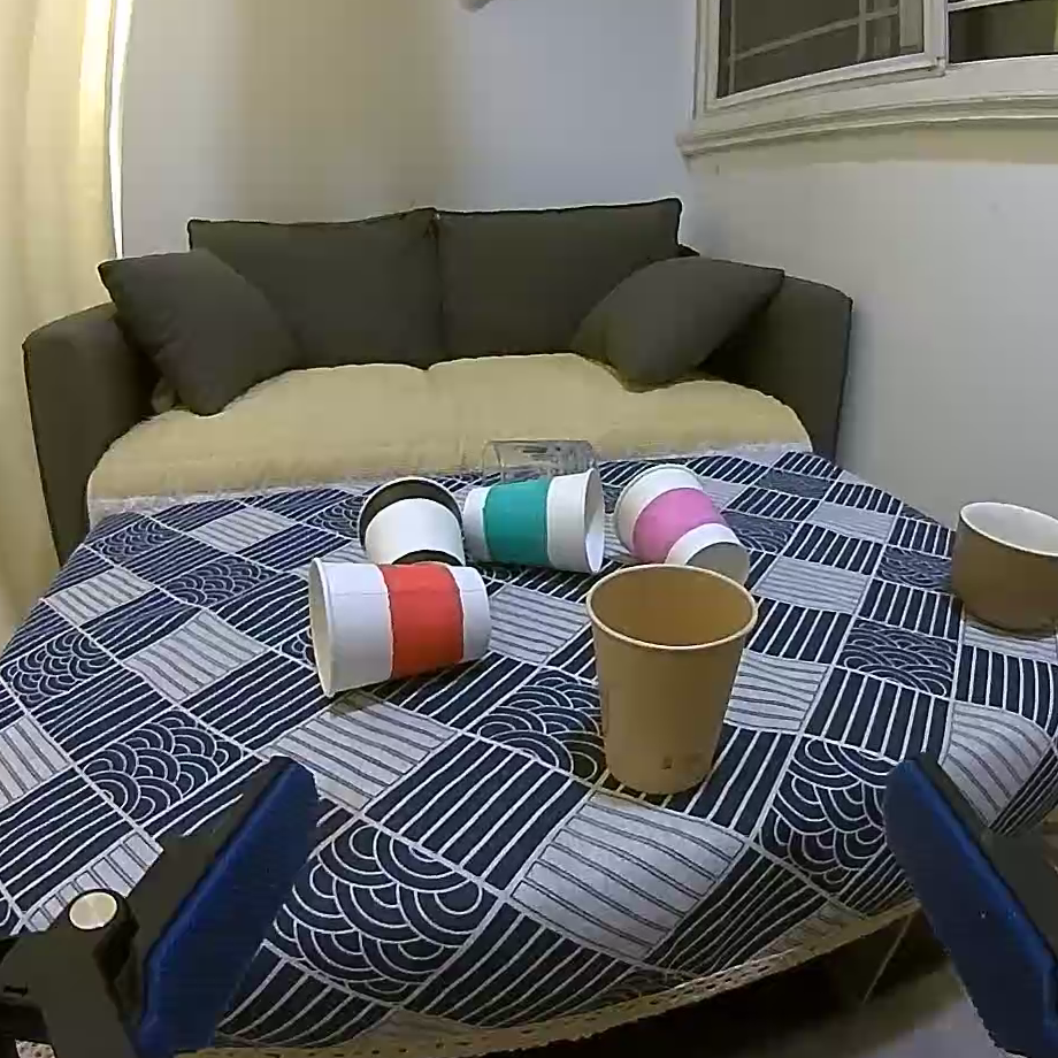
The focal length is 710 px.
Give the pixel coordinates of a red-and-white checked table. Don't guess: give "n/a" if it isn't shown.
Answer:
n/a
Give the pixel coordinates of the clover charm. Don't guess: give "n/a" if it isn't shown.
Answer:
n/a
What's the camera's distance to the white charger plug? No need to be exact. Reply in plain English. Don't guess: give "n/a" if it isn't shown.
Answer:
n/a
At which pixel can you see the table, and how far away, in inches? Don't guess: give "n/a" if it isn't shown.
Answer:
(62, 810), 10 in
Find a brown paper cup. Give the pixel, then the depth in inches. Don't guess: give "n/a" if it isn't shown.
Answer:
(668, 677), 11 in
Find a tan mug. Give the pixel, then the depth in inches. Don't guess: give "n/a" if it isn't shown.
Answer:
(1022, 566), 16 in
